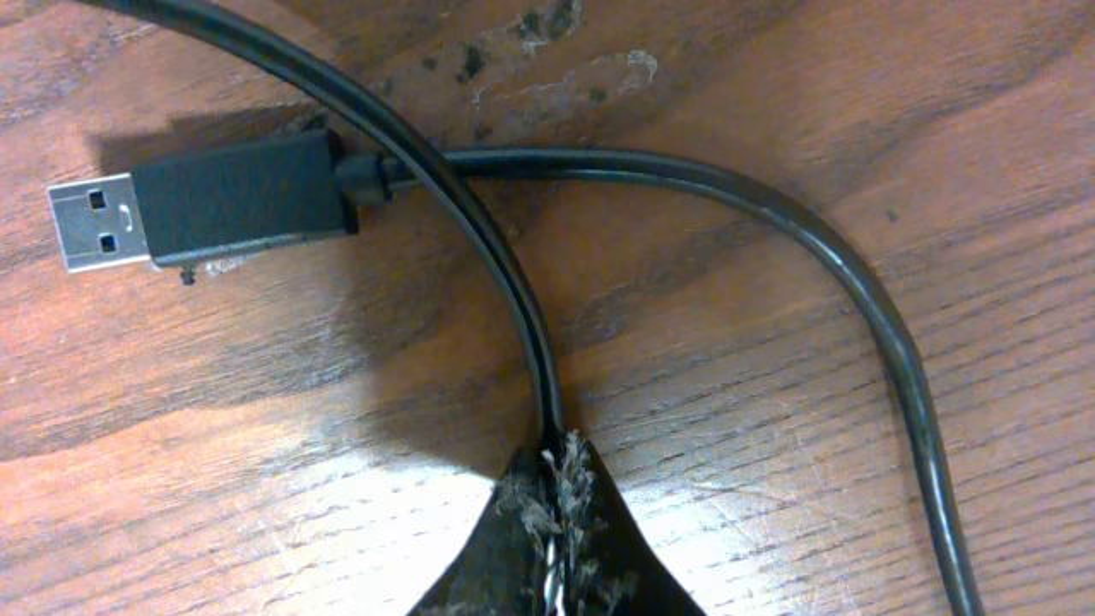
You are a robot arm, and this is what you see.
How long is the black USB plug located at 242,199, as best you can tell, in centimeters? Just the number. 4.0
